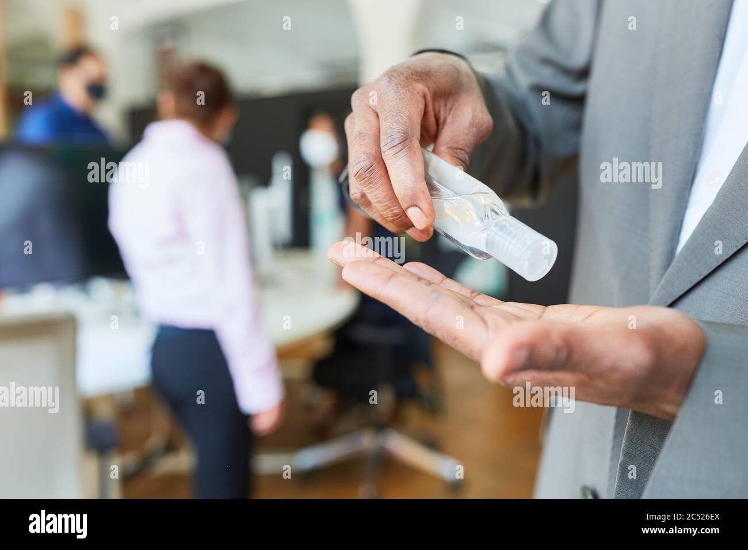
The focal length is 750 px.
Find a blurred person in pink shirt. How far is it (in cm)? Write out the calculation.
Position in the image: (199, 278)
Edges: (172, 74), (232, 496)
Apparent size = sqrt((232 - 172)^2 + (496 - 74)^2) = 426 px
Physical size ≈ 120.5 cm
Depth = focal length * physical size / apparent size = 750 * 120.5 / 426 = 212.1 cm
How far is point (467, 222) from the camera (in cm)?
102.6
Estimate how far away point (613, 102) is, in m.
1.160
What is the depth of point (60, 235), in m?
2.492
